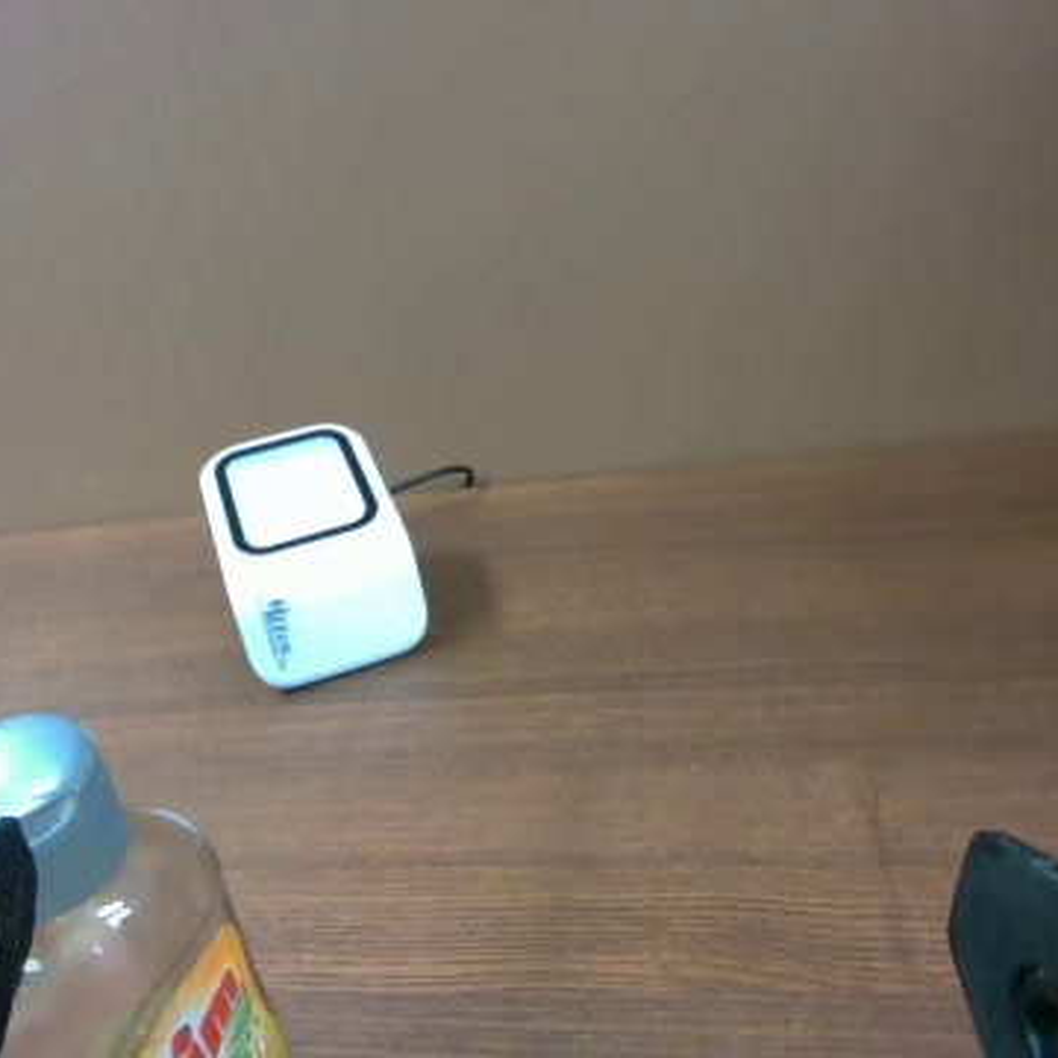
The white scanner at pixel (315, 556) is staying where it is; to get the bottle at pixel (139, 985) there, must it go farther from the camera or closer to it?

farther

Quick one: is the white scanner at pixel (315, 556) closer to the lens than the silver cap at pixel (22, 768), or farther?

farther

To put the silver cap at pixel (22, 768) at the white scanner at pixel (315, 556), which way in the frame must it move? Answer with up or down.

up

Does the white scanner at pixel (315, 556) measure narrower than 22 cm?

yes

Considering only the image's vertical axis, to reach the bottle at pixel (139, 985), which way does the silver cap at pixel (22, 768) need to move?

down

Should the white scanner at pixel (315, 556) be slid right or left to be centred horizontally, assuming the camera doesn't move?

right

